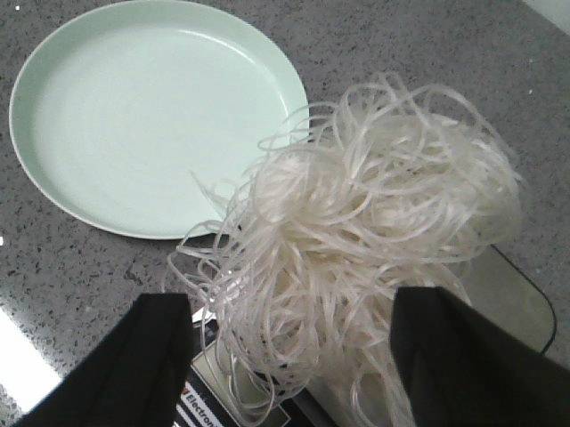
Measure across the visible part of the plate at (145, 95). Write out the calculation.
Actual size ≈ 15.5 cm
Edge pixels: (53, 33), (237, 182)
Size in pixels = √((237 - 53)² + (182 - 33)²) = 237 px
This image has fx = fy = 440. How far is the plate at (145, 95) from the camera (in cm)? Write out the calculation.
Distance from the camera = focal length · actual size / size in pixels = 440 · 15.5 / 237 = 28.8 cm
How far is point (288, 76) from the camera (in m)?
0.316
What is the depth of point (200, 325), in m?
0.234
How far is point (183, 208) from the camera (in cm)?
27.3
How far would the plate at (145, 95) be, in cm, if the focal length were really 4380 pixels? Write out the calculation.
Distance from the camera = focal length · actual size / size in pixels = 4380 · 15.5 / 237 = 286.5 cm
